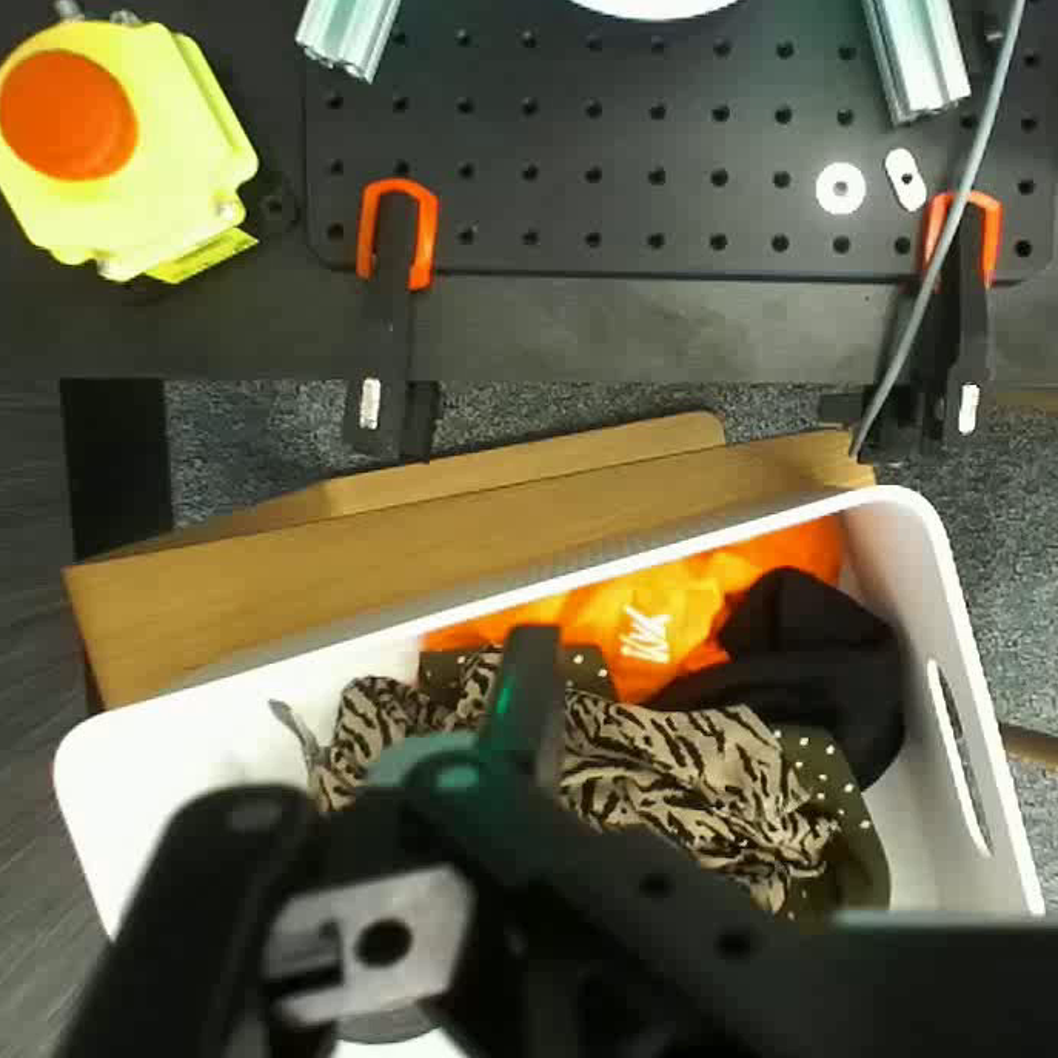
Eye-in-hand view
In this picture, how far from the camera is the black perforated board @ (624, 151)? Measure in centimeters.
46.2 cm

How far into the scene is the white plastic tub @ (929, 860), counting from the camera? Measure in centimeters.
64.0 cm

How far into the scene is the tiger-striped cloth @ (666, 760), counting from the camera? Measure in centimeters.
54.9 cm

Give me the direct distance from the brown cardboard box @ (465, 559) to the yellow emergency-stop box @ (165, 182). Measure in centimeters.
24.5 cm

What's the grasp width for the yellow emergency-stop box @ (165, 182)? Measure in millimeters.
87 mm

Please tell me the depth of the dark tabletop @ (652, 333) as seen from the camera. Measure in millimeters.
475 mm

